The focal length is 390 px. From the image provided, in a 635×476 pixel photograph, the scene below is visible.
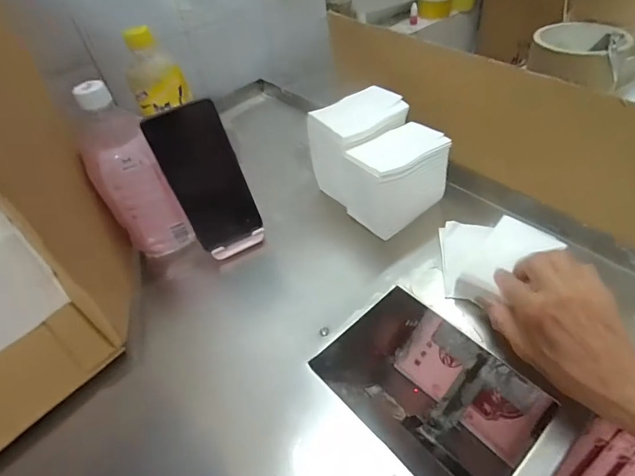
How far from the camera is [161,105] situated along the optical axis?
479 mm

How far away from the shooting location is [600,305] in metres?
0.29

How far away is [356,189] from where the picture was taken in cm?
44.1

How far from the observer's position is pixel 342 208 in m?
0.50

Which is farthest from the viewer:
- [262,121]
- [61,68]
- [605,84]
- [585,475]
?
[262,121]

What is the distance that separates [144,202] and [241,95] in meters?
0.38

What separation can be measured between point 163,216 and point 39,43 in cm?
32.2

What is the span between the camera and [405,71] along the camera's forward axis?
1.573ft

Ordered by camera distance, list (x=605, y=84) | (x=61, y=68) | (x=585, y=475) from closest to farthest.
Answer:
1. (x=585, y=475)
2. (x=605, y=84)
3. (x=61, y=68)

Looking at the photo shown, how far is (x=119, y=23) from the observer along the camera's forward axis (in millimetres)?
584

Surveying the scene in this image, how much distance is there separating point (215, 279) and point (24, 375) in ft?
0.70

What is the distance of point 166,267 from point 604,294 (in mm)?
465

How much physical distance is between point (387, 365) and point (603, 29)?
47.4 cm

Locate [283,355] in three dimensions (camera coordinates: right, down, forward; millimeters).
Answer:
(-41, 144, 486)

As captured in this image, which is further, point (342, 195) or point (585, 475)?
point (342, 195)

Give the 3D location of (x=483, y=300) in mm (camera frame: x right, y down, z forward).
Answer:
(157, 59, 364)

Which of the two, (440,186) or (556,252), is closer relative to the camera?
(556,252)

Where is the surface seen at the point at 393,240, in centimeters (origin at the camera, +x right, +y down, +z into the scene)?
(9.5, 0.3, 48.1)

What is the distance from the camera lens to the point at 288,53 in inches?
30.81

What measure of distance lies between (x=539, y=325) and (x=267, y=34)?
688 millimetres

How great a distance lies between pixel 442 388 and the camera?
0.47m

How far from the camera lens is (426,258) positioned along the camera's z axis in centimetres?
43.3

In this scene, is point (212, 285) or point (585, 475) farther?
point (212, 285)
